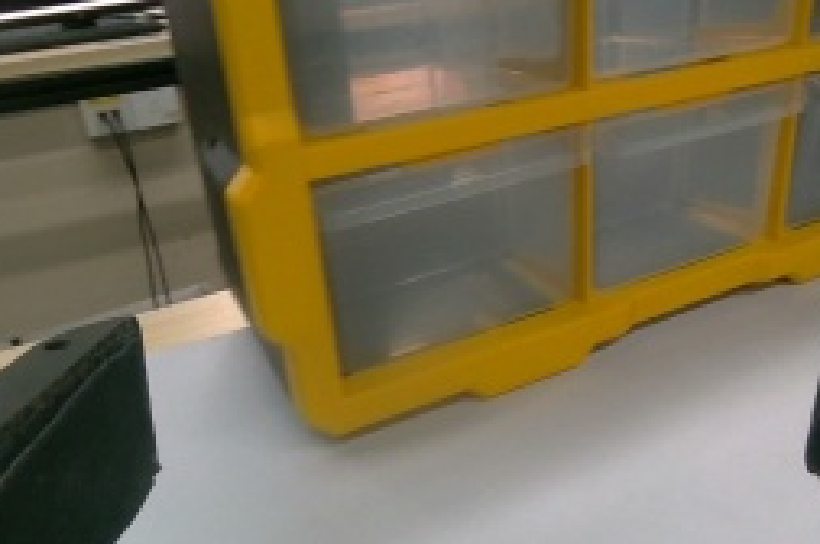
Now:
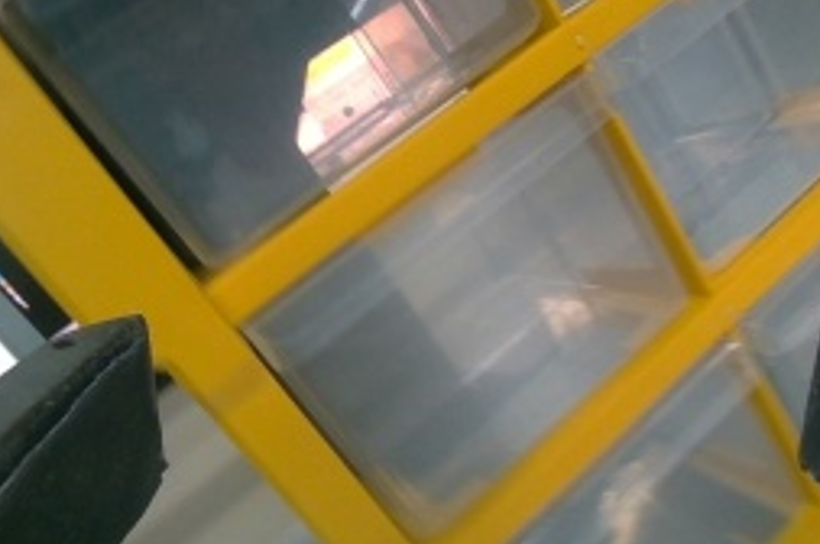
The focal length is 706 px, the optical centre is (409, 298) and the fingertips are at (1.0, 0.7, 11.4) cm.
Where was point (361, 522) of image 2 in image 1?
[270, 77]
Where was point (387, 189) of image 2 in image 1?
out of view
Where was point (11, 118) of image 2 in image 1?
out of view
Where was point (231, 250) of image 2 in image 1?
out of view
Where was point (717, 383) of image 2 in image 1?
[559, 150]
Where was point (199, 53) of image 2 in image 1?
out of view
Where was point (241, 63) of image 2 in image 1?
out of view
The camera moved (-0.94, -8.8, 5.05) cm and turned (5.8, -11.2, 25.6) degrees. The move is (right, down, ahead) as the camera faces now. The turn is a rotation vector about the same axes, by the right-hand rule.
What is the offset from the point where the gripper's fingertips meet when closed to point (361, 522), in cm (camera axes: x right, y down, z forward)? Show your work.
In image 1: (270, 77)
Lens distortion: small
With the camera's turn undone = (270, 77) rotated by (-5.8, 11.2, -25.6) degrees = (345, 204)
Shift in y = 204 - 522 = -318 px
Pixels from centre = 204 - 298 = -94 px
Depth = (focal length * move down - pixels from centre * move ahead) / shift = (706 * (-8.8) - (-94) * 5.05) / (-318) = (-6212.8 - (-474.7)) / (-318) = -5738.1 / (-318) = 18.0 cm
Right of the camera = (x - centre x) * depth / focal length = (361 - 409) * 18.0 / 706 = -1.2 cm
Down from the camera = (y - centre y) * depth / focal length = (522 - 298) * 18.0 / 706 = 5.7 cm
From the fingertips = (right, down, depth) - fingertips = (-1.2, 5.7, 18.0) - (1.0, 0.7, 11.4) = (-2.2, 5.0, 6.6) cm
Would closing now pinch that exact spot? no
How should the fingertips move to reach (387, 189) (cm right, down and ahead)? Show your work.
In image 1: out of view, so can't triangulate
Estimated depth ≈ 17.7 cm
Right of the camera = (x - centre x) * depth / focal length = (387 - 409) * 17.7 / 706 = -0.6 cm
Down from the camera = (y - centre y) * depth / focal length = (189 - 298) * 17.7 / 706 = -2.7 cm
From the fingertips = (right, down, depth) - fingertips = (-0.6, -2.7, 17.7) - (1.0, 0.7, 11.4) = (-1.6, -3.4, 6.3) cm
Would closing now pinch that exact spot? no
